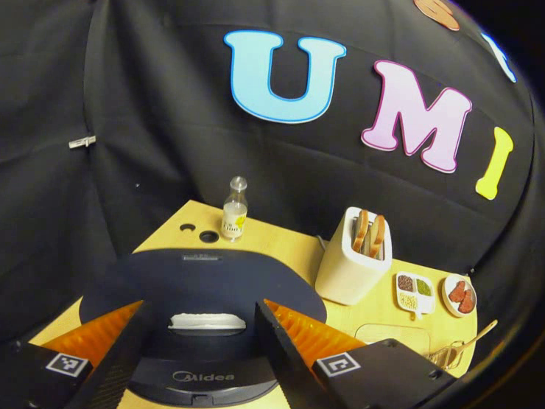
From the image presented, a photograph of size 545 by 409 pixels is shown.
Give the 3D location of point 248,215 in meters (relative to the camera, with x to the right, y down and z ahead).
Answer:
(-0.080, 0.042, 0.795)

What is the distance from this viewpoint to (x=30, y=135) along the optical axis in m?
0.38

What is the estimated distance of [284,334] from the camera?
0.347 feet

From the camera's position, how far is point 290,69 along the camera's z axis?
54.5 centimetres

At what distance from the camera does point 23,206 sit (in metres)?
0.41

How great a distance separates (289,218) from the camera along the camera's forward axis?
2.569 ft

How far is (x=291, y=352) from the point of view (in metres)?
0.09

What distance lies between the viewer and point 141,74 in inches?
21.94

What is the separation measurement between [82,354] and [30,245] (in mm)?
815

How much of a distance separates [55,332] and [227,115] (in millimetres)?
768

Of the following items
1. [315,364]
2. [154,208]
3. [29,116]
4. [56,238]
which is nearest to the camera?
[315,364]

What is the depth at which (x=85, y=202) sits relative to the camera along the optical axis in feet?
2.25

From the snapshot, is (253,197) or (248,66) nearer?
(248,66)

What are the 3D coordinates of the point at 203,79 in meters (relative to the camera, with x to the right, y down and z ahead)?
(-0.174, -0.421, 0.582)

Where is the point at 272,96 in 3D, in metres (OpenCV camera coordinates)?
(0.018, -0.332, 0.590)

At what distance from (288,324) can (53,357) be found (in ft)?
0.39

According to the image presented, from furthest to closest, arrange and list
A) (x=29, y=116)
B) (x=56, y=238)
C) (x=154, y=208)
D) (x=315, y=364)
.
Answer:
(x=154, y=208) → (x=56, y=238) → (x=29, y=116) → (x=315, y=364)

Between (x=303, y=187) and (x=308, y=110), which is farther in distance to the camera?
(x=303, y=187)

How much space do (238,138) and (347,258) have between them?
470 millimetres

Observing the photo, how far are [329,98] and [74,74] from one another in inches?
31.89

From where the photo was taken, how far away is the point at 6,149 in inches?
12.12

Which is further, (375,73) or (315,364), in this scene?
(375,73)

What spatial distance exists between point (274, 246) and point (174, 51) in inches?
28.65
